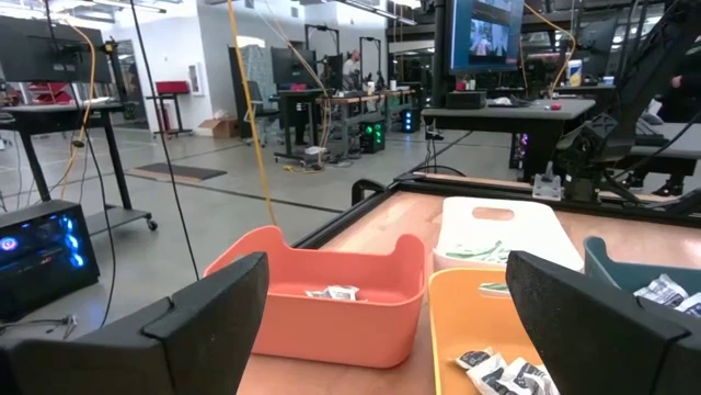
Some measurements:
Does the end effector need a leftward or rightward shift to align with the orange tray seen at <348, 333>?
Options: left | right
Answer:
left
I want to know the distance between the gripper fingertips and the white tray seen at <531, 232>.
Options: 58cm | 40cm
Answer:
40cm
What is the forward (approach-axis) distance from the jaw tips to the orange tray seen at <348, 333>?
Options: 7cm | 14cm
Answer:
14cm
